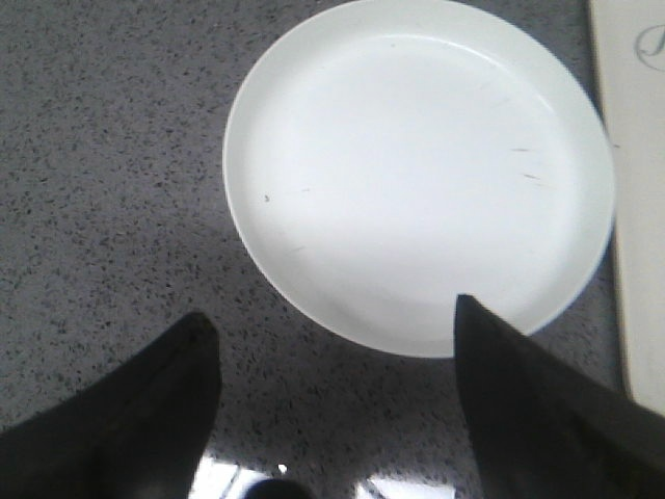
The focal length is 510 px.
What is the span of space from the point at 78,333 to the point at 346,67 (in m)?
0.186

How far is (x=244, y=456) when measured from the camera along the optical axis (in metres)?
0.216

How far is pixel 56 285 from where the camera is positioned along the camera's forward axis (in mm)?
239

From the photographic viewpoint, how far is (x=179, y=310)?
9.29 inches

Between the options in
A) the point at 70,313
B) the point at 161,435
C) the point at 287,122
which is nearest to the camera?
the point at 161,435

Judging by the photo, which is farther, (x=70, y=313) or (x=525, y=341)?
(x=70, y=313)

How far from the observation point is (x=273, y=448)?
21.7 centimetres

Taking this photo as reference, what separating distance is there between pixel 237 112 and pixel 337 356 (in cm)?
12.5

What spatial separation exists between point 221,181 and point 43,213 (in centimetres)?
8.7

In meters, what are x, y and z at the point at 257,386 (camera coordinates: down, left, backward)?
(0.070, 0.034, -0.225)

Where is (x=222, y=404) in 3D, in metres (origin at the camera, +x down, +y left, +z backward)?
(0.077, 0.048, -0.221)

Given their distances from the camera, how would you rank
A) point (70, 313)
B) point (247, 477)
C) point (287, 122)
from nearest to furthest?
point (247, 477), point (70, 313), point (287, 122)

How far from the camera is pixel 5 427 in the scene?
0.708 feet

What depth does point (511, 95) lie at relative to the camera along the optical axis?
10.62 inches

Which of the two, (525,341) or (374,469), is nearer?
(525,341)

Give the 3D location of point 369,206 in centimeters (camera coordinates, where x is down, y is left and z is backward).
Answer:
(-1.0, -1.8, -25.1)

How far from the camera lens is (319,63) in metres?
0.271

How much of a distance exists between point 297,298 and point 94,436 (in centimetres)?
15.4

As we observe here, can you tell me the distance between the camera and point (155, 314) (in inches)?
9.25

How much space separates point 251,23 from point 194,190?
0.105 metres

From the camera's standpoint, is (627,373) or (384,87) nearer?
(627,373)

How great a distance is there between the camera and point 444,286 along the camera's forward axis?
238 millimetres

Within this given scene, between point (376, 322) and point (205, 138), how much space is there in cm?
12.9
